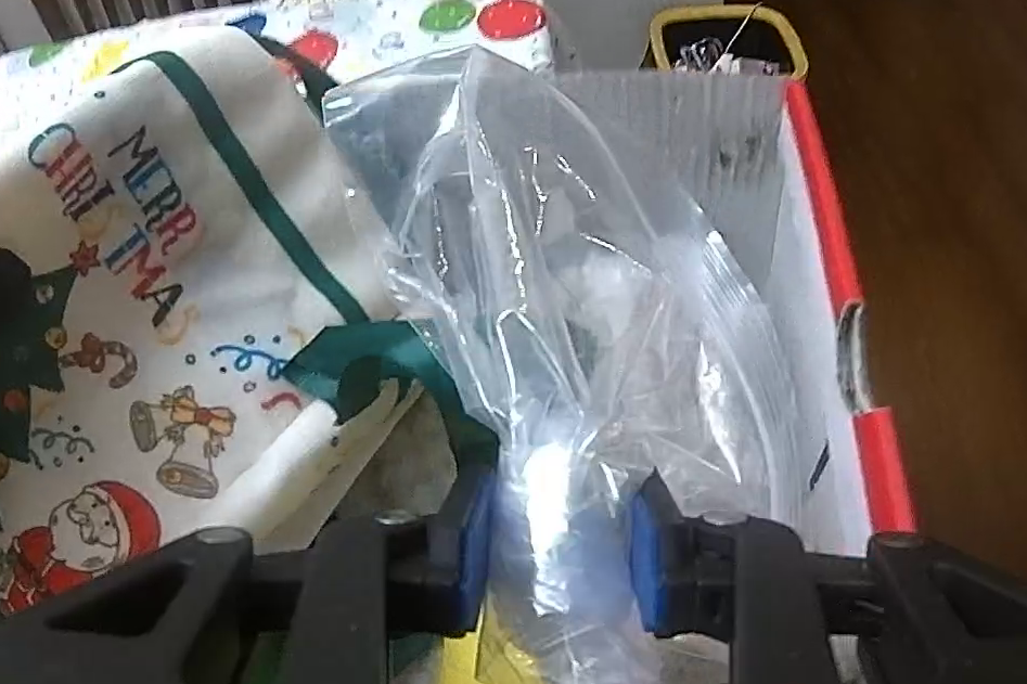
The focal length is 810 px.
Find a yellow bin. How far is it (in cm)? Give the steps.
Location: (752, 33)
Opposite edges: (649, 32), (802, 44)
Size in the image = √((802 - 649)² + (44 - 32)²) = 153 px
True size ≈ 23.7 cm
Depth = focal length × true size / size in the image = 810 × 23.7 / 153 = 125.5 cm
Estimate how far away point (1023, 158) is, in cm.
137.8
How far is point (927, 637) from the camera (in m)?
0.06
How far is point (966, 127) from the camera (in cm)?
144.5
